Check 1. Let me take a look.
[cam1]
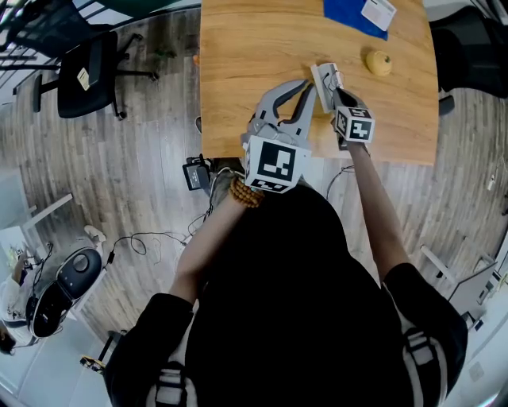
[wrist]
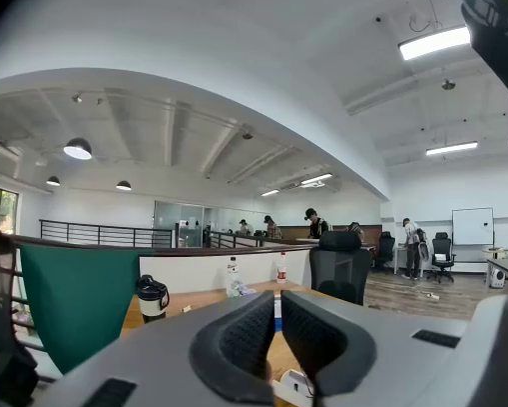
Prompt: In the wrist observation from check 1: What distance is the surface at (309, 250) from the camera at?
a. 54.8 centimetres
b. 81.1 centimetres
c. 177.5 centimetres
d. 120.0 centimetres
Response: d

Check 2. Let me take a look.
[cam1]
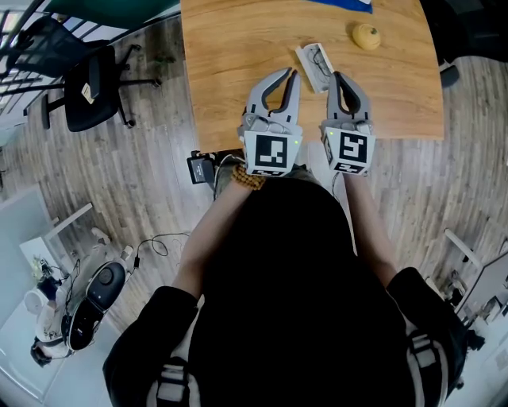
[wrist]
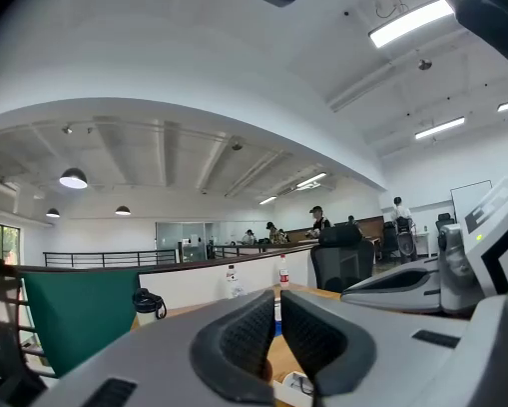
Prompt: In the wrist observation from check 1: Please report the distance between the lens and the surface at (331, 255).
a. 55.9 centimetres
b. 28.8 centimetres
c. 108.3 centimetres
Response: c

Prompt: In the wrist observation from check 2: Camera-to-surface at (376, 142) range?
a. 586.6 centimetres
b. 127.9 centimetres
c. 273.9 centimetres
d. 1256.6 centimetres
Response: c

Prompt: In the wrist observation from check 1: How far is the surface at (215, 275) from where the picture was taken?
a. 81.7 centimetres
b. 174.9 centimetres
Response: a

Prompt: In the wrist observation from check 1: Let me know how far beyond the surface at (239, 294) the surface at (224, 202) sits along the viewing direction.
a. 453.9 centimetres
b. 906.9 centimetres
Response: a

